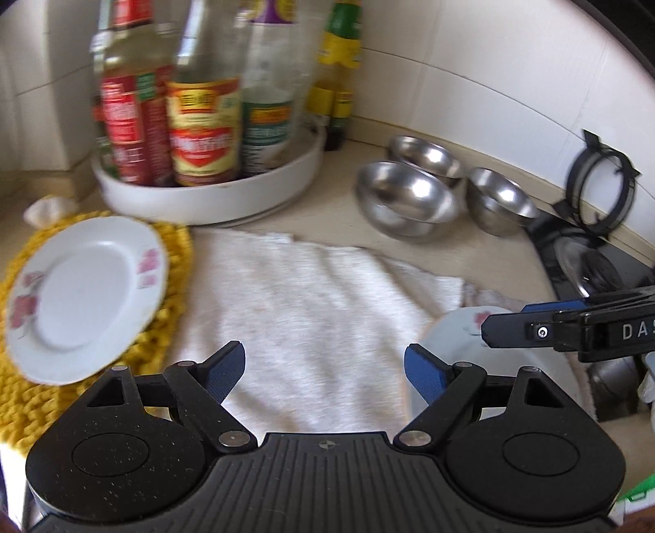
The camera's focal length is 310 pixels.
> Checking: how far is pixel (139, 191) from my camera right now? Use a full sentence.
From the viewpoint of this photo, pixel (139, 191) is 0.240 metres away.
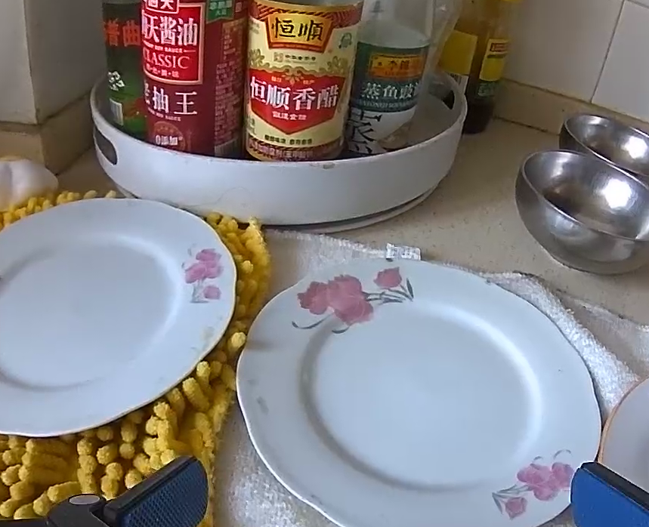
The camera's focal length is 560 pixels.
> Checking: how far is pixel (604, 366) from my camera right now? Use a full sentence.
From the viewpoint of this photo, pixel (604, 366) is 0.271 metres away.
